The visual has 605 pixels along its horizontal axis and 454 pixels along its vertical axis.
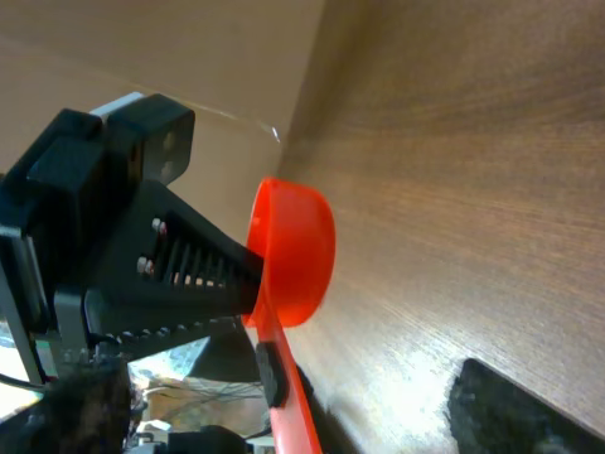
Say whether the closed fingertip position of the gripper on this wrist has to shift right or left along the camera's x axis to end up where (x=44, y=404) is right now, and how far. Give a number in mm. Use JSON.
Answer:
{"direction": "left", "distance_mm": 42}

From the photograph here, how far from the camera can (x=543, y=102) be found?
277 millimetres

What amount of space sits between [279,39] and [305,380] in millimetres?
648

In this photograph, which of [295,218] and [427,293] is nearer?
[295,218]

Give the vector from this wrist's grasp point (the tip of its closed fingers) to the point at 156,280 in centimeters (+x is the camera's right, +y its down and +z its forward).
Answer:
(-5.2, -1.5, 5.5)

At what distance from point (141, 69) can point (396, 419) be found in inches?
28.65

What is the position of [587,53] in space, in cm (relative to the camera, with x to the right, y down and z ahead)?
(17.8, -10.8, 25.4)

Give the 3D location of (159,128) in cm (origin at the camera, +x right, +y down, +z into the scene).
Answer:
(-6.9, -4.8, 19.5)

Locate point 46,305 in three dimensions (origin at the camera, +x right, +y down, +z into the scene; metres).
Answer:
(-0.085, 0.026, 0.134)

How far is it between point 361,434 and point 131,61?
2.391 feet

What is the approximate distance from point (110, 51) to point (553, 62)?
0.73 metres

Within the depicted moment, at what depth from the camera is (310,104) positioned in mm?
758

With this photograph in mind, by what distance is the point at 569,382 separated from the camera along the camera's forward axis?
220 millimetres

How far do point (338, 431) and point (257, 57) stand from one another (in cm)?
68.9

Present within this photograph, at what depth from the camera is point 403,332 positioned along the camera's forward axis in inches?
14.14

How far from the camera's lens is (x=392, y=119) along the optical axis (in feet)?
1.52

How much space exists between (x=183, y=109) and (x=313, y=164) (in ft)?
1.51

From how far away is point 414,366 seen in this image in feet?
1.11

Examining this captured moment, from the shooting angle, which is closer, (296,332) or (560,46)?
(560,46)

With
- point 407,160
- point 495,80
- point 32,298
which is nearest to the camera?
point 32,298

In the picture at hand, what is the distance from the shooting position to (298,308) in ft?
0.50

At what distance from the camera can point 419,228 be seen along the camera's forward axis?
373mm

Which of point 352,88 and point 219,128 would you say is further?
point 219,128

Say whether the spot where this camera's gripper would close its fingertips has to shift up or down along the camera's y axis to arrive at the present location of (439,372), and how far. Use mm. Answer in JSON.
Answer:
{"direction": "down", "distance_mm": 75}

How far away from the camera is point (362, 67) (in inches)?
22.52

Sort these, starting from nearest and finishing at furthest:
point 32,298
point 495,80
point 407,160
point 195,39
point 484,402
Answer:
point 484,402, point 32,298, point 495,80, point 407,160, point 195,39

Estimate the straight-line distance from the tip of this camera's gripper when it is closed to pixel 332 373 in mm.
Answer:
389
